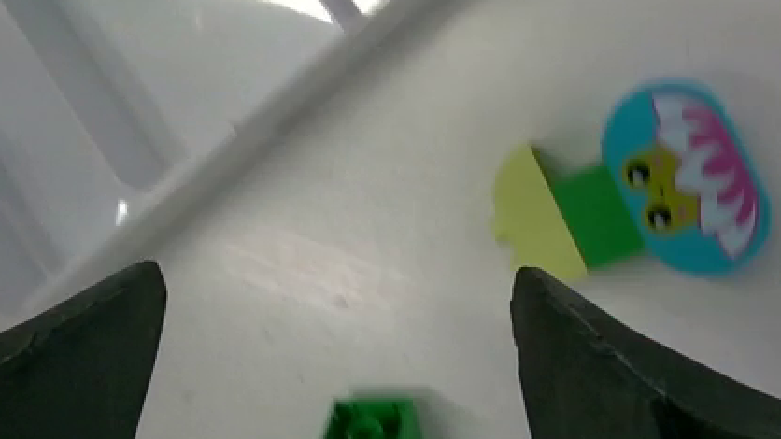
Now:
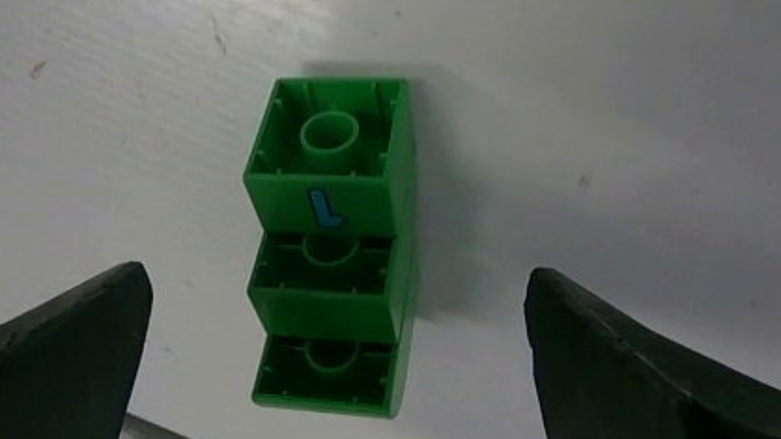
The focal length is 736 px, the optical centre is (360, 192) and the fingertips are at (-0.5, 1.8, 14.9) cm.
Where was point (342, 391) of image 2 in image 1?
out of view
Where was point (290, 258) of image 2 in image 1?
out of view
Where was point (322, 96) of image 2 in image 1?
[361, 409]
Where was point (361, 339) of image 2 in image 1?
out of view
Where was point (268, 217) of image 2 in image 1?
out of view
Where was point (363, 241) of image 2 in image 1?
out of view
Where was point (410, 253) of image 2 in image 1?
out of view
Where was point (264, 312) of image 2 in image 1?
out of view
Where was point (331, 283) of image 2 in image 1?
out of view
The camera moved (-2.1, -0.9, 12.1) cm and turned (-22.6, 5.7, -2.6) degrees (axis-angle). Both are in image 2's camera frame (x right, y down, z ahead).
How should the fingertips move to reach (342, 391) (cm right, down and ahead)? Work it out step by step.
Same point in image 1: out of view, so can't triangulate
Estimated depth ~ 16.8 cm
Right of the camera = (x - centre x) * depth / focal length = (342 - 360) * 16.8 / 736 = -0.4 cm
Down from the camera = (y - centre y) * depth / focal length = (391 - 192) * 16.8 / 736 = 4.5 cm
From the fingertips = (right, down, depth) - fingertips = (-0.4, 4.5, 16.8) - (-0.5, 1.8, 14.9) = (0.1, 2.7, 1.9) cm
Between the fingers? no
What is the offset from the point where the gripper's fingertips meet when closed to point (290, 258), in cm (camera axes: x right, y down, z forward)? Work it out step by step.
Same point in image 1: out of view, so can't triangulate
Estimated depth ~ 16.6 cm
Right of the camera = (x - centre x) * depth / focal length = (290 - 360) * 16.6 / 736 = -1.6 cm
Down from the camera = (y - centre y) * depth / focal length = (258 - 192) * 16.6 / 736 = 1.5 cm
From the fingertips = (right, down, depth) - fingertips = (-1.6, 1.5, 16.6) - (-0.5, 1.8, 14.9) = (-1.1, -0.3, 1.7) cm
Between the fingers? maybe
